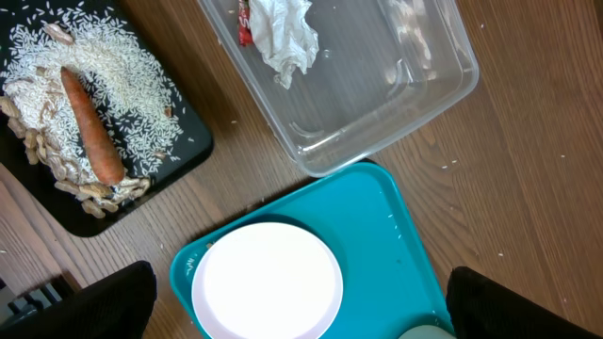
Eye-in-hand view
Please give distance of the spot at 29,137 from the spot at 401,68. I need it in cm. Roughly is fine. 42
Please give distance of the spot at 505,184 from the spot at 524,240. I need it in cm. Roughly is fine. 9
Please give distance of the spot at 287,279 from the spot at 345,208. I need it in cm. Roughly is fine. 12
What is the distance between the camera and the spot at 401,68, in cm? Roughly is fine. 37
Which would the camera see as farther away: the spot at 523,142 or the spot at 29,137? spot at 523,142
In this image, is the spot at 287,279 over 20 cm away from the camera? yes
